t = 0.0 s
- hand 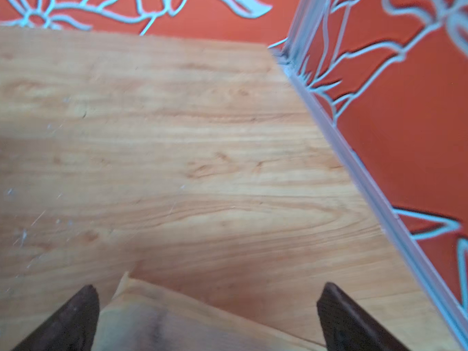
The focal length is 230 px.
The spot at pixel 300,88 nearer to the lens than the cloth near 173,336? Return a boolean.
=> false
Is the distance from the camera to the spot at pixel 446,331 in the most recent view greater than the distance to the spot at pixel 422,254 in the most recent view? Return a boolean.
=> false
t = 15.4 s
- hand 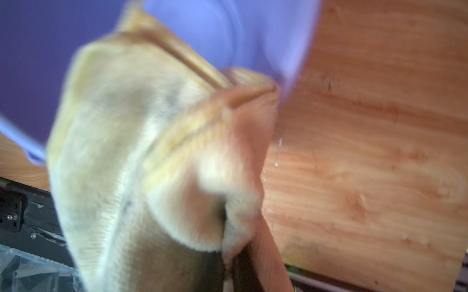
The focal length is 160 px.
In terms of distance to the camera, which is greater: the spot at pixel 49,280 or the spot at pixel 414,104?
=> Depth comparison of the spot at pixel 49,280 and the spot at pixel 414,104: the farther is the spot at pixel 49,280.
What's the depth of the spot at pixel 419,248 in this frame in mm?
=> Relative to the camera, the spot at pixel 419,248 sits at a depth of 245 millimeters.
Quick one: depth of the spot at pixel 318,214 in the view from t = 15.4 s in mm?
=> The spot at pixel 318,214 in the view from t = 15.4 s sits 257 millimeters from the camera.
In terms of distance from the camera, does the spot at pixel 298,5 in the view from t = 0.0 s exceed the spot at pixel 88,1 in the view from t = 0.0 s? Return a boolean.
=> true
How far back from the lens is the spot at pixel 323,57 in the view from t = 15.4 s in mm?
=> The camera is separated from the spot at pixel 323,57 in the view from t = 15.4 s by 241 millimeters.
